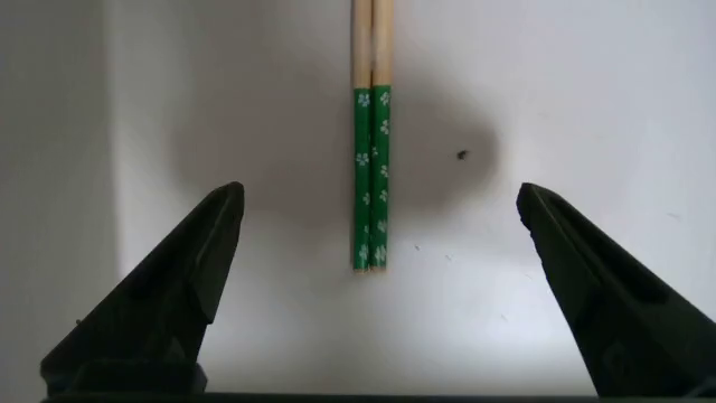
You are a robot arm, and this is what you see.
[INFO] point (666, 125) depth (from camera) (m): 0.166
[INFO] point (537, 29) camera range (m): 0.155
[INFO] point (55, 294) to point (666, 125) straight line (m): 0.253
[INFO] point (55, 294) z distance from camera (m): 0.118
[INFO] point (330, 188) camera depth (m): 0.155
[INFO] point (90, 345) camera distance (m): 0.066
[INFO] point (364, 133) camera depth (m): 0.147
